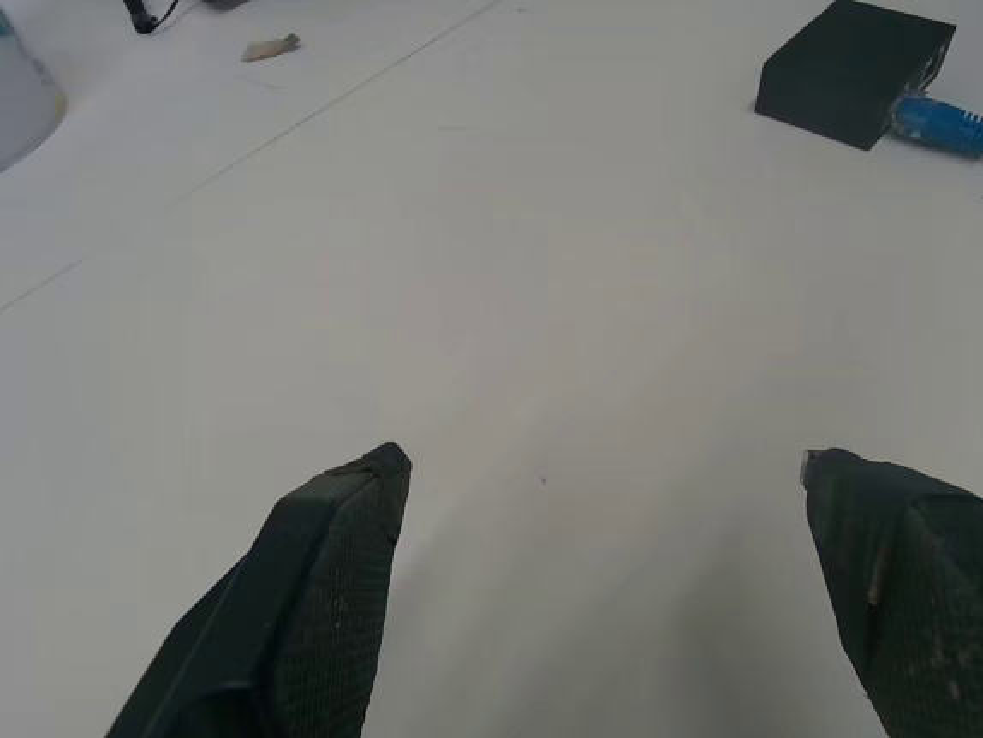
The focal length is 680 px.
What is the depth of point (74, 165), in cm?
26.6
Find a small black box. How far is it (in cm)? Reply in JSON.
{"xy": [834, 81], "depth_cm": 22.3}
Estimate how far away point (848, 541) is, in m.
0.09
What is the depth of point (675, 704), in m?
0.13
